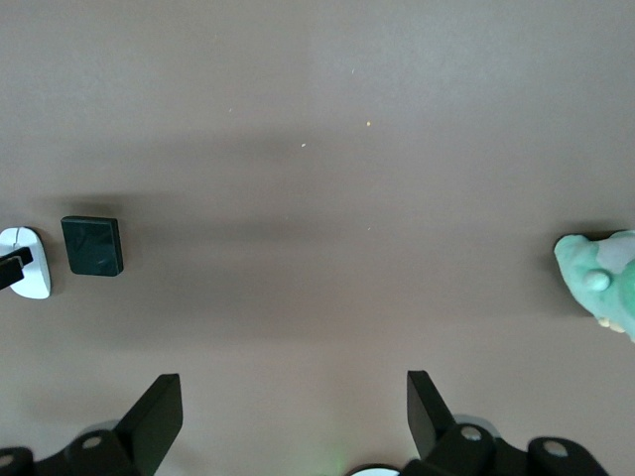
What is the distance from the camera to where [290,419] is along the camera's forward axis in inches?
24.90

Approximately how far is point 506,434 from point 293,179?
52.7 centimetres

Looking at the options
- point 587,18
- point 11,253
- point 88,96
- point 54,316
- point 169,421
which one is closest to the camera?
point 169,421

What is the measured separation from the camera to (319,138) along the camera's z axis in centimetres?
47.2

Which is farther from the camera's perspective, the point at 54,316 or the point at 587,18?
the point at 54,316

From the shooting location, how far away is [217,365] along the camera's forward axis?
60.4 centimetres

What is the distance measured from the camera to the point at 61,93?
1.562 feet

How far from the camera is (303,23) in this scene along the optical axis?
42.9cm

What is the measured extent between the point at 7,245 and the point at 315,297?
1.451 feet

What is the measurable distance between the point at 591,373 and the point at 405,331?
0.929 feet

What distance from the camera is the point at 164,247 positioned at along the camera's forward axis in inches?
21.22

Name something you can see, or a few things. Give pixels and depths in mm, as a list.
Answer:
- pale green soft toy [600, 281]: 411 mm

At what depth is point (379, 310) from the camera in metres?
0.548

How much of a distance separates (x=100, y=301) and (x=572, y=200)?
67.3 centimetres

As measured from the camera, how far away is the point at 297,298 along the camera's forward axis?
0.552 metres

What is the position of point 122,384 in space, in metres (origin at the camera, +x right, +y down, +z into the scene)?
(-0.328, 0.241, 0.633)

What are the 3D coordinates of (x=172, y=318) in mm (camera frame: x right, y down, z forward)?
(-224, 120, 581)

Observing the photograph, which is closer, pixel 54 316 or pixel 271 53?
pixel 271 53
